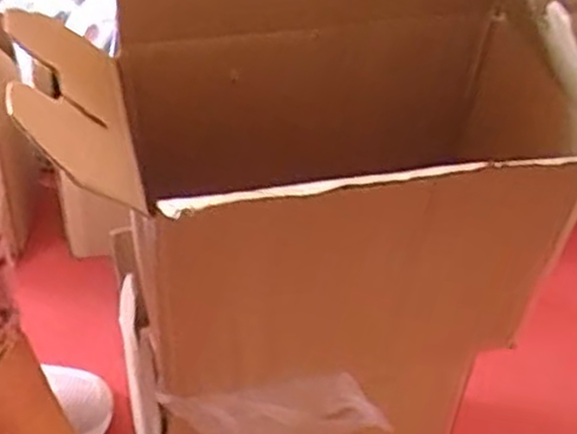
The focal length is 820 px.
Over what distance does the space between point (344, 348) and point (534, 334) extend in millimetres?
398

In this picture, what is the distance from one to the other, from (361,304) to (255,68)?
0.157 m

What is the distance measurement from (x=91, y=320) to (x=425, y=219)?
55.1 cm

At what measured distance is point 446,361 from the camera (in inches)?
20.92

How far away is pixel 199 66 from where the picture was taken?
0.479m

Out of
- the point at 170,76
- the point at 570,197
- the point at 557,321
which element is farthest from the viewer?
the point at 557,321

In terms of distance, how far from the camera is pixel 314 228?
0.468 metres

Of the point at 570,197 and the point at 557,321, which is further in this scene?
the point at 557,321

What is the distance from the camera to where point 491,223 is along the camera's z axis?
0.444 meters

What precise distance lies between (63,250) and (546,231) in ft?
1.917

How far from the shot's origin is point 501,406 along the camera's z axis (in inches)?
31.03

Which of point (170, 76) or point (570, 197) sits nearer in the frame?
point (570, 197)

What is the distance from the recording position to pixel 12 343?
31.5cm

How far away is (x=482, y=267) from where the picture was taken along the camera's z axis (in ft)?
1.540

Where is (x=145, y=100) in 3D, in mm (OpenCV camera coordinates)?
(-86, -69, 489)

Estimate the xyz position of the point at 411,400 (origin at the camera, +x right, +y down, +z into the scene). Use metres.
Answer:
(0.086, 0.128, 0.566)

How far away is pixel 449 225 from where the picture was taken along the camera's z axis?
1.478 ft

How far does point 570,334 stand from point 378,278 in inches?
17.79

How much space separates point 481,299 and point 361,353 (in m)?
0.091

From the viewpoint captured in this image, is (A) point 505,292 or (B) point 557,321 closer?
(A) point 505,292

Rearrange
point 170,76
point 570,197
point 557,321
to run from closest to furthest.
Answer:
point 570,197, point 170,76, point 557,321

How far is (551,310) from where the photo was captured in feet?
2.913

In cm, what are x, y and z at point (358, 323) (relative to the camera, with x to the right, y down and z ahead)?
(4.4, 6.8, 51.7)
